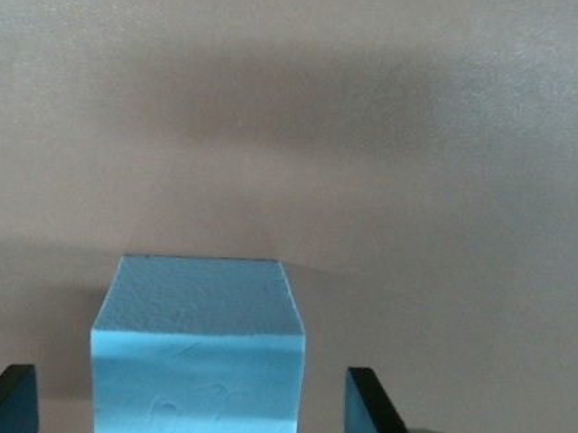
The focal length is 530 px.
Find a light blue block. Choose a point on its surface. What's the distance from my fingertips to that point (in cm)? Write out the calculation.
Where the fingertips would meet: at (190, 397), depth ≈ 16.4 cm
Light blue block: at (199, 335), depth ≈ 14.2 cm
Forward = object depth - fingertip depth = 14.2 - 16.4 = -2.2 cm
Right of the fingertips ≈ 0.4 cm
Down from the fingertips ≈ -2.5 cm
Total distance = √(forward² + right² + down²) = √((-2.2)² + 0.4² + (-2.5)²) = 3.4 cm
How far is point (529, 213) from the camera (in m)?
0.20
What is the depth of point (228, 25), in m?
0.18
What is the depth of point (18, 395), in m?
0.14
